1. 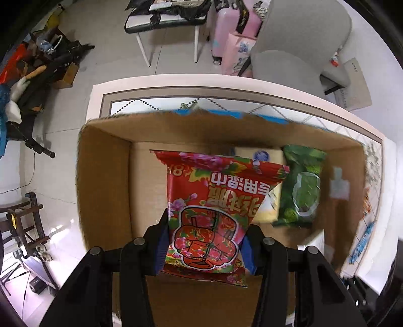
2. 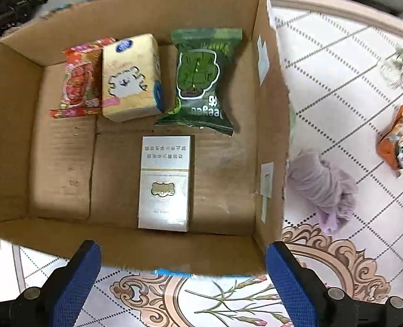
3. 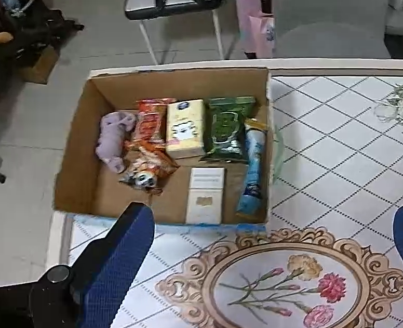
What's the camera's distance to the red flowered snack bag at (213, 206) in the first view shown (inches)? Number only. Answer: 3.6
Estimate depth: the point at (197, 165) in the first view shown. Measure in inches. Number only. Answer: 3.4
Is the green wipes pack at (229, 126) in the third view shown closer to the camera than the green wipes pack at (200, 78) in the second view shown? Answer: No
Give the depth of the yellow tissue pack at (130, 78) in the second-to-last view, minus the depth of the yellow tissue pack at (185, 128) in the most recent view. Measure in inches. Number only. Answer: -12.0
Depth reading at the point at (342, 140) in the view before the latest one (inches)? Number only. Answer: 10.6
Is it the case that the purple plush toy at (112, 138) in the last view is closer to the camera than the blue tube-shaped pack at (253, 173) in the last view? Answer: No
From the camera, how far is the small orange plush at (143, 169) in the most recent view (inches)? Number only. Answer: 21.1
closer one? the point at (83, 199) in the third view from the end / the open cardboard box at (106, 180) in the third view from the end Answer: point at (83, 199) in the third view from the end
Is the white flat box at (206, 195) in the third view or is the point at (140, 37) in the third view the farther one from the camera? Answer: point at (140, 37) in the third view
